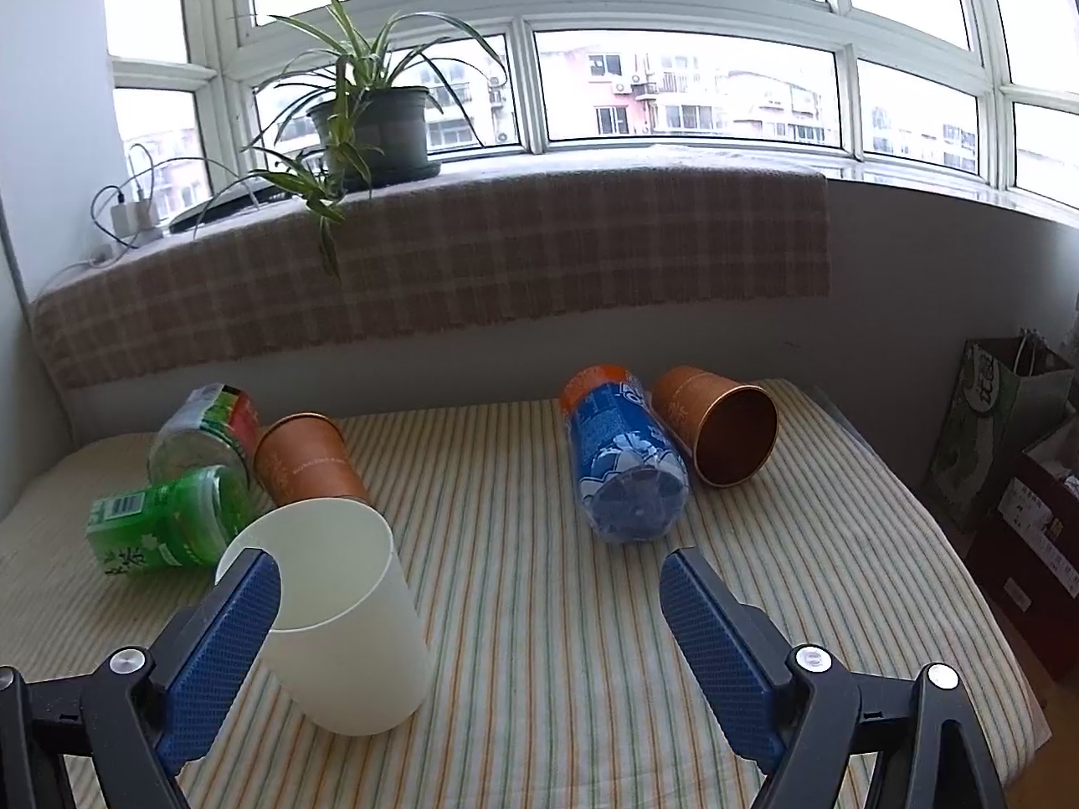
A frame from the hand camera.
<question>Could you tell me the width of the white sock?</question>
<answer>not in this picture</answer>
